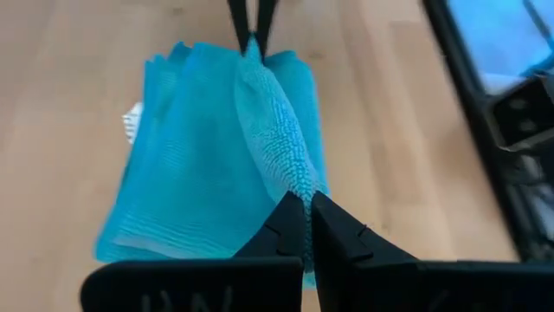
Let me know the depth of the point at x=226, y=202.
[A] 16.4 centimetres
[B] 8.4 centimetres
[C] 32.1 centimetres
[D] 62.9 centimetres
[A]
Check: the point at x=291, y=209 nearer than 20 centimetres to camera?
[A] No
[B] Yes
[B]
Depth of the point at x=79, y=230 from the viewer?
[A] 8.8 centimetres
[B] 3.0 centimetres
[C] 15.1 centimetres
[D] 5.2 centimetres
[C]
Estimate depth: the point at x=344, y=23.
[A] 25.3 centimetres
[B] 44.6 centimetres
[A]
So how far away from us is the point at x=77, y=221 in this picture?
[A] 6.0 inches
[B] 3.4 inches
[A]
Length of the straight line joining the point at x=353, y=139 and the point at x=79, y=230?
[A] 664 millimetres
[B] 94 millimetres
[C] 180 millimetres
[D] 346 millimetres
[C]
